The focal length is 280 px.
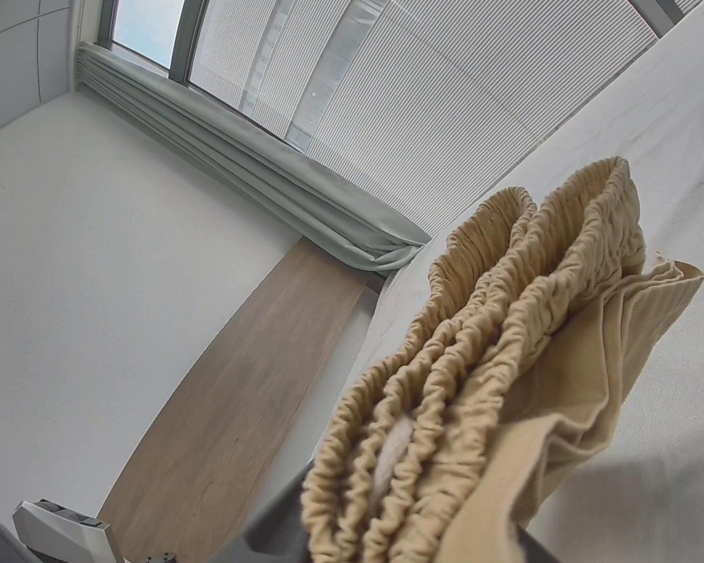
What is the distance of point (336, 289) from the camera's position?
129.3 cm

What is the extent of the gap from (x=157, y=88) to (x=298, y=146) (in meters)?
0.825

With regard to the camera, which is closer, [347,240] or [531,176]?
[531,176]

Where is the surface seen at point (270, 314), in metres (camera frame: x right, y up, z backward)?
(-0.323, -0.129, -1.098)

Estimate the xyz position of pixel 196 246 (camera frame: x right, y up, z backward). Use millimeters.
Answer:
(-681, 157, -1160)

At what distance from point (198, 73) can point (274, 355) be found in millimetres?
1516

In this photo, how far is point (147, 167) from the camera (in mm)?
1274

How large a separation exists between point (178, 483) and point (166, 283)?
0.726 m

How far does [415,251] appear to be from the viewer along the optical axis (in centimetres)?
125.9

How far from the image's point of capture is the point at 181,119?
1.198 m

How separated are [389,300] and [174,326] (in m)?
0.838

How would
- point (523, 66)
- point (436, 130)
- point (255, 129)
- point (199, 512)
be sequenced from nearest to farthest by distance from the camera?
point (199, 512)
point (523, 66)
point (436, 130)
point (255, 129)

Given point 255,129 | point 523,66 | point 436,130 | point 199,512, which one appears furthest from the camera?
point 255,129

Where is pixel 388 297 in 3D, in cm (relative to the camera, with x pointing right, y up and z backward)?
(15.4, -6.8, -119.5)

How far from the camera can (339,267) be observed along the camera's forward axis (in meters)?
1.370

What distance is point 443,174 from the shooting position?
1126 millimetres

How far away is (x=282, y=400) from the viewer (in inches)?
36.41

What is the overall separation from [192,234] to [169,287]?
28.7 centimetres

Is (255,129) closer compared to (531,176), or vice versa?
(531,176)

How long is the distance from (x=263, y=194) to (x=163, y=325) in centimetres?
71.8

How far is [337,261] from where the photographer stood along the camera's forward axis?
1.384 metres

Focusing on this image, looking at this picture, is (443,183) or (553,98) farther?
(443,183)

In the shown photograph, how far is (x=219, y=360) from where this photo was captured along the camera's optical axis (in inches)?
36.24
